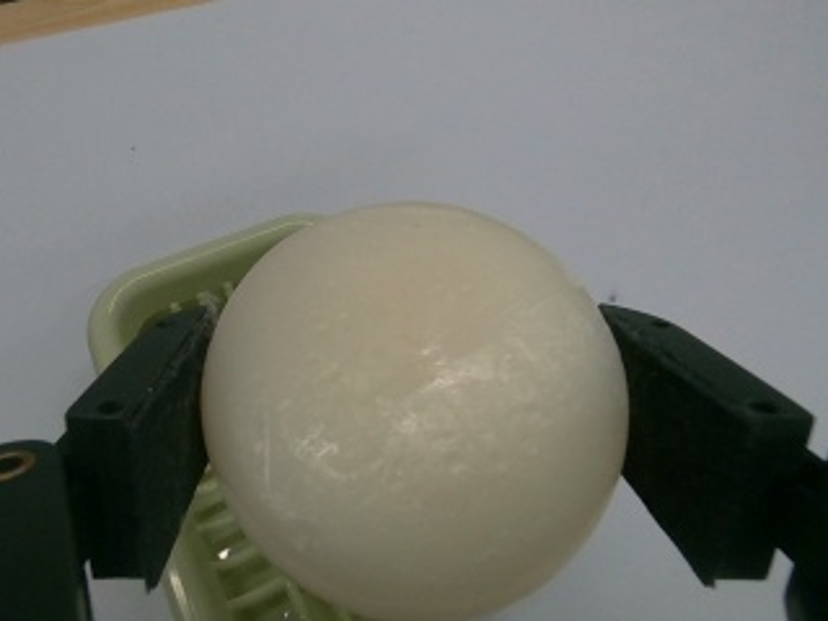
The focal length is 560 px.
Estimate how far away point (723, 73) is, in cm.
28.1
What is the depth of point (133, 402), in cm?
6.8
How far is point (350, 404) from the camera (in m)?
0.072
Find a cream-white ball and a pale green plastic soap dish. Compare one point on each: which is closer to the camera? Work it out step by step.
Cream-white ball: pixel (415, 381), depth ≈ 7.2 cm
Pale green plastic soap dish: pixel (223, 583), depth ≈ 13.7 cm
Comparison: 7.2 < 13.7
Closer: cream-white ball
